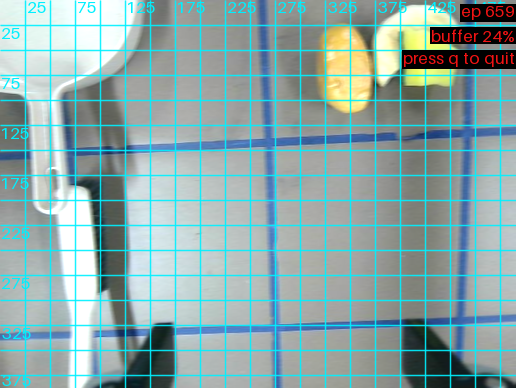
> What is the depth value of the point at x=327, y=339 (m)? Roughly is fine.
Approx. 0.48 m
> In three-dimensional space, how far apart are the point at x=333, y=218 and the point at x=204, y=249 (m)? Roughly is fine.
Approx. 0.16 m
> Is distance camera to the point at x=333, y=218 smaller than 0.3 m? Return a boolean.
False
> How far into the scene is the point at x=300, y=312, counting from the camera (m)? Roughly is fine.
Approx. 0.48 m
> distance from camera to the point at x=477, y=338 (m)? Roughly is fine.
Approx. 0.48 m
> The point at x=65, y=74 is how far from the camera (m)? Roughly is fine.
Approx. 0.44 m
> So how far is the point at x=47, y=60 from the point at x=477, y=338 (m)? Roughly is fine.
Approx. 0.63 m
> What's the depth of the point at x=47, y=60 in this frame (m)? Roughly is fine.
Approx. 0.44 m
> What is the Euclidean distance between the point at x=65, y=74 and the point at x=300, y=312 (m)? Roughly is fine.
Approx. 0.41 m
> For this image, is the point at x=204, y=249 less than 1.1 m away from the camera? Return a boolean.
True
